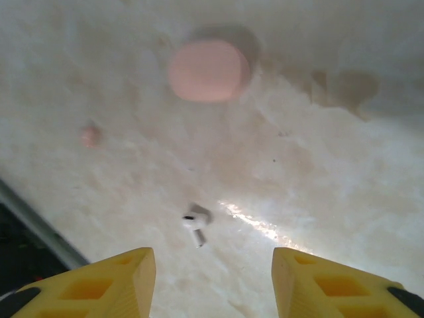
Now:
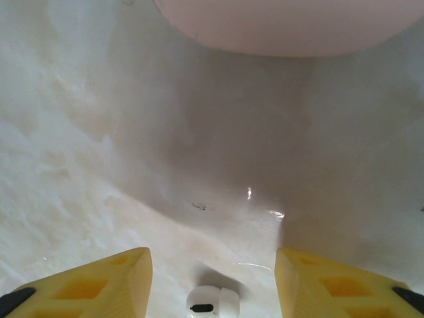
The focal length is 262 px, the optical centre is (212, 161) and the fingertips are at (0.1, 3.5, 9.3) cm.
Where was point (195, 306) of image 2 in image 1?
[186, 216]
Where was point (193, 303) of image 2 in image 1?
[184, 215]
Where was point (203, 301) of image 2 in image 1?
[190, 216]
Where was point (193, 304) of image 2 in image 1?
[184, 216]
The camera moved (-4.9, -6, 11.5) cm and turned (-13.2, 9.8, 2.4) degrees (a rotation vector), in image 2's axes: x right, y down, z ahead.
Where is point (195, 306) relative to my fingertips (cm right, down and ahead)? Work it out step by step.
In image 1: (186, 216)
Lens distortion: small
With the camera's turn undone = (186, 216) rotated by (13.2, -9.8, -2.4) degrees = (142, 157)
Shift in y = 157 - 306 = -149 px
Pixels from centre = 157 - 161 = -4 px
Depth = (focal length × move down - pixels from centre × move ahead) / shift = (262 × (-6) - (-4) × 11.5) / (-149) = (-1572 - (-46)) / (-149) = -1526 / (-149) = 10.2 cm
Right of the camera = (x - centre x) × depth / focal length = (195 - 212) × 10.2 / 262 = -0.7 cm
Down from the camera = (y - centre y) × depth / focal length = (306 - 161) × 10.2 / 262 = 5.6 cm
From the fingertips = (right, down, depth) - fingertips = (-0.7, 5.6, 10.2) - (0.1, 3.5, 9.3) = (-0.8, 2.1, 0.9) cm
Between the fingers? no
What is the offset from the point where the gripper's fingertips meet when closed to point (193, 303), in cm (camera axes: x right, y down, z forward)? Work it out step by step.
In image 1: (184, 215)
Lens distortion: small
With the camera's turn undone = (184, 215) rotated by (13.2, -9.8, -2.4) degrees = (139, 157)
Shift in y = 157 - 303 = -146 px
Pixels from centre = 157 - 161 = -4 px
Depth = (focal length × move down - pixels from centre × move ahead) / shift = (262 × (-6) - (-4) × 11.5) / (-146) = (-1572 - (-46)) / (-146) = -1526 / (-146) = 10.5 cm
Right of the camera = (x - centre x) × depth / focal length = (193 - 212) × 10.5 / 262 = -0.8 cm
Down from the camera = (y - centre y) × depth / focal length = (303 - 161) × 10.5 / 262 = 5.7 cm
From the fingertips = (right, down, depth) - fingertips = (-0.8, 5.7, 10.5) - (0.1, 3.5, 9.3) = (-0.9, 2.2, 1.2) cm
Between the fingers? no
